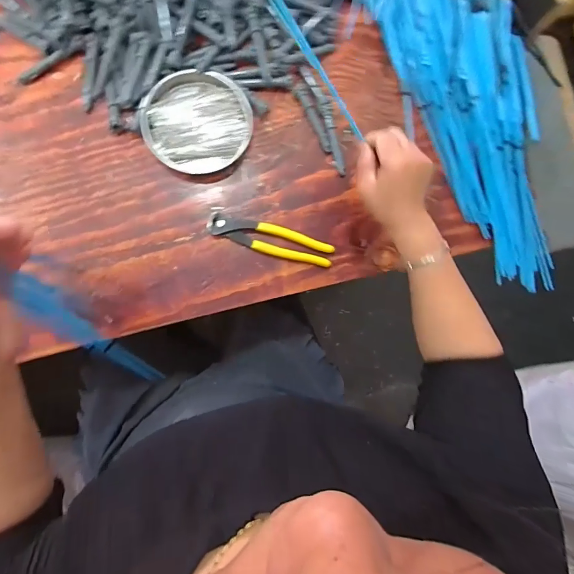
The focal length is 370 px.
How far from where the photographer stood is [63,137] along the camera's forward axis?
0.47 m

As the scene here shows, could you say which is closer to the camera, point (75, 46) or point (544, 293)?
point (75, 46)

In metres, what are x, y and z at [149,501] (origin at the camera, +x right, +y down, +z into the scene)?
(-0.101, 0.158, 0.275)

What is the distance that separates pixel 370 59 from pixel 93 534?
2.063 ft

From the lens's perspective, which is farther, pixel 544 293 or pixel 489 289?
pixel 489 289

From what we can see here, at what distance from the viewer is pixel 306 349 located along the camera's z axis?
2.118ft

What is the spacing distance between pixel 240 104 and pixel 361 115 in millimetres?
176

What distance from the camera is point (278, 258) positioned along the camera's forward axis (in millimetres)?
502

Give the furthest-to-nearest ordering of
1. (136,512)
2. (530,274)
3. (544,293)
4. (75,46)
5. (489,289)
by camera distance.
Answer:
1. (489,289)
2. (544,293)
3. (530,274)
4. (75,46)
5. (136,512)

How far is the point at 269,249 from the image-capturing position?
0.50m

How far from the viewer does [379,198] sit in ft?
1.35

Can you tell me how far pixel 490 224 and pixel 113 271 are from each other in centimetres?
51.5

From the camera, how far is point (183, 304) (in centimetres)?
48.5

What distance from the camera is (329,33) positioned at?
52.0cm

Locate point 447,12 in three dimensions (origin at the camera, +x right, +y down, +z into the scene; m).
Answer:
(0.213, -0.364, 0.497)

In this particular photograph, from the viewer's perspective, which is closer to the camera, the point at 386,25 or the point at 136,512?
the point at 136,512

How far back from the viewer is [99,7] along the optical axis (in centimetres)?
46.9

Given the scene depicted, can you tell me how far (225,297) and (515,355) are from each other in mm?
807

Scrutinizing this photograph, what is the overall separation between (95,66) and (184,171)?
0.567ft

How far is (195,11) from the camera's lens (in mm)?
474

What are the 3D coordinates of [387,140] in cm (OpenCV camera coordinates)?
(10.5, -15.3, 39.3)

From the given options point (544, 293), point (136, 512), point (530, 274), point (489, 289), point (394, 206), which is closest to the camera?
point (136, 512)

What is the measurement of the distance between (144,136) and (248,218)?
6.53 inches
